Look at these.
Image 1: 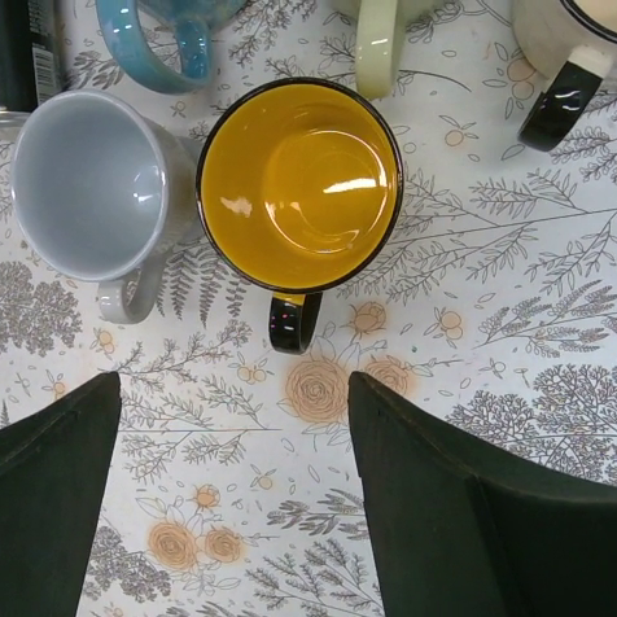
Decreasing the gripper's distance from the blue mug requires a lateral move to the left.
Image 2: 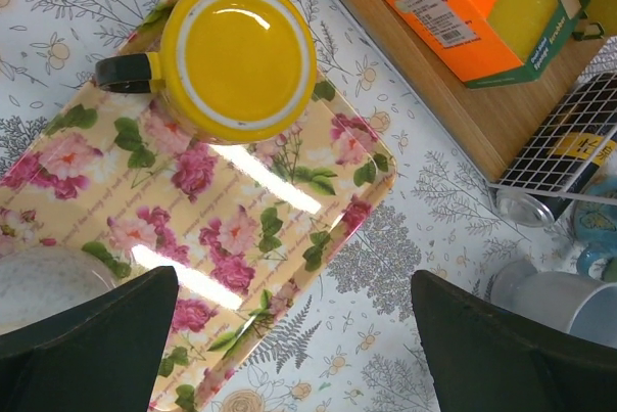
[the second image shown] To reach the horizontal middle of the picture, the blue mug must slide left.
